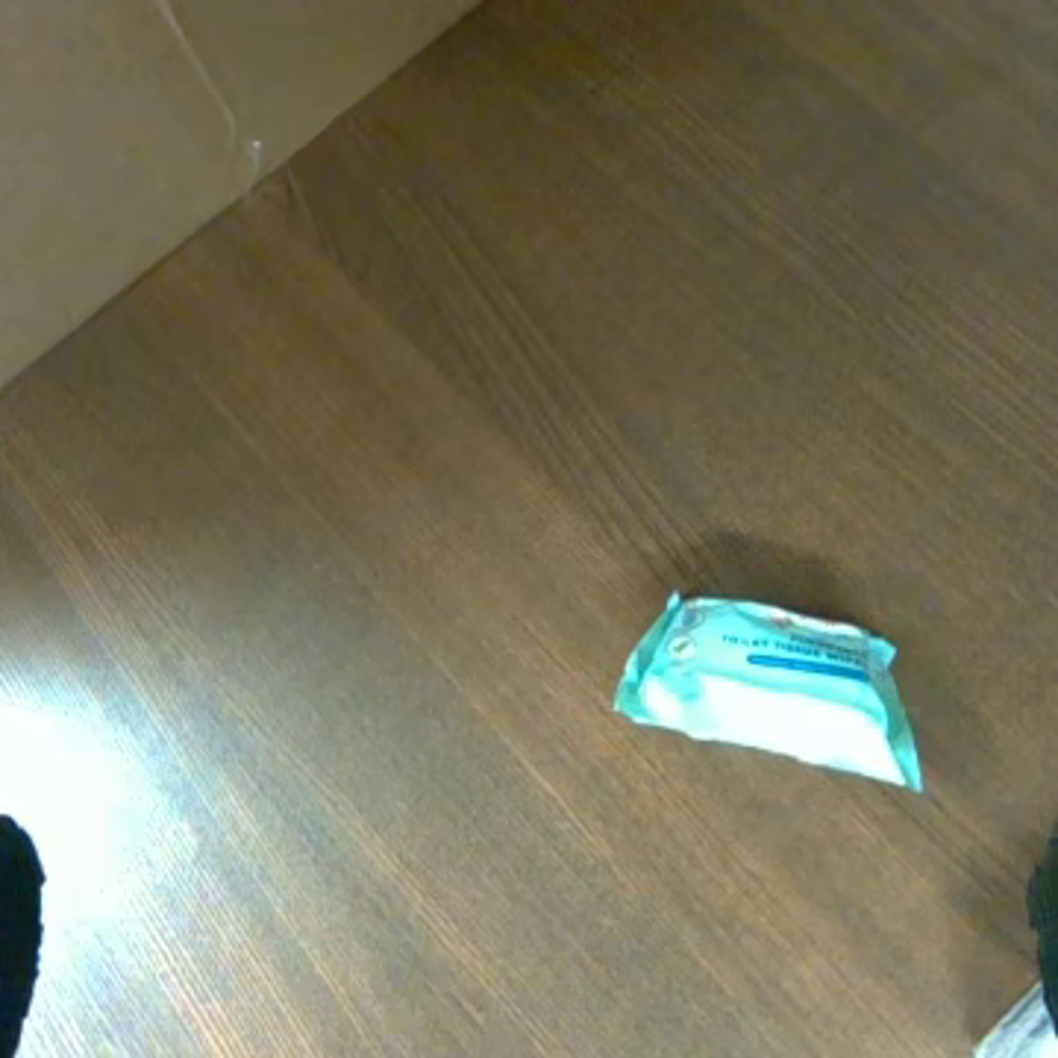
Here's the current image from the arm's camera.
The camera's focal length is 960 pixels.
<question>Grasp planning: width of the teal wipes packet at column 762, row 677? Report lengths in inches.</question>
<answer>2</answer>
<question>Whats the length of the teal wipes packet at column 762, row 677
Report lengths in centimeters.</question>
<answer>11</answer>
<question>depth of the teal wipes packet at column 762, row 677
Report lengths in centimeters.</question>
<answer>39</answer>
